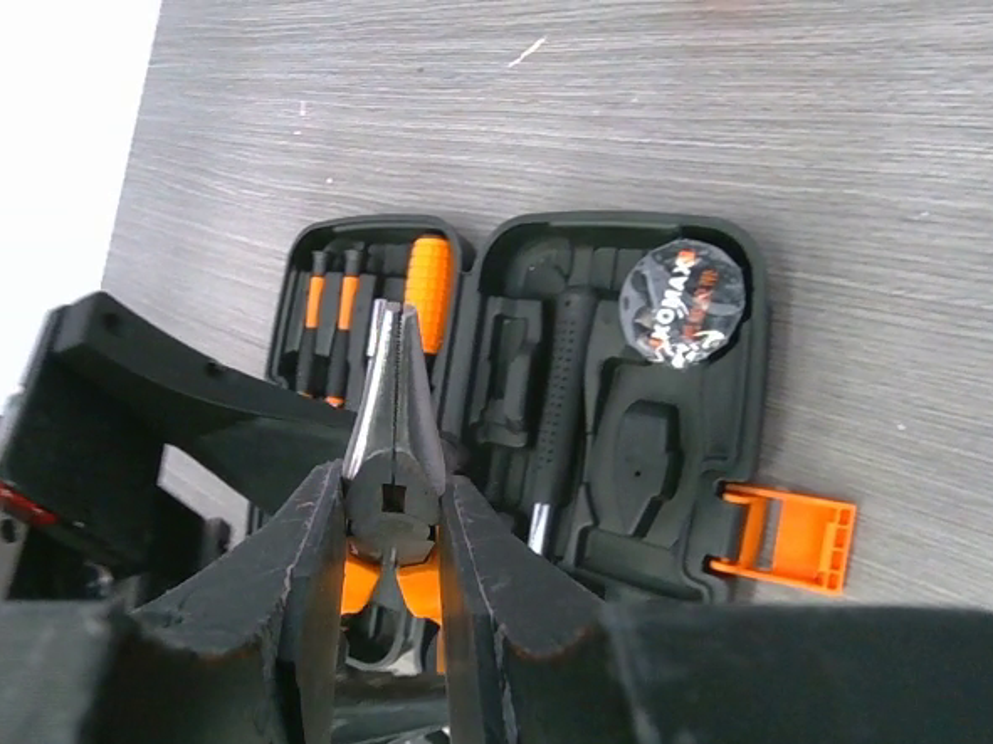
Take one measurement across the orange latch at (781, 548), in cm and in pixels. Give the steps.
True size ≈ 3.7 cm
Edge pixels: (775, 581), (793, 492)
Apparent size = √((793 − 775)² + (581 − 492)²) = 91 px
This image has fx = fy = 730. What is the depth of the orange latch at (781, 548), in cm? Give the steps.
Distance from the camera = focal length × true size / apparent size = 730 × 3.7 / 91 = 29.7 cm
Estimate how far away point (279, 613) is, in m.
0.080
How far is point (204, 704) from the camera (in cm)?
5.0
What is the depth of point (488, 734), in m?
0.072
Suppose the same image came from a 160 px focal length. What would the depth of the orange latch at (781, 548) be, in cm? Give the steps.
Distance from the camera = focal length × true size / apparent size = 160 × 3.7 / 91 = 6.5 cm
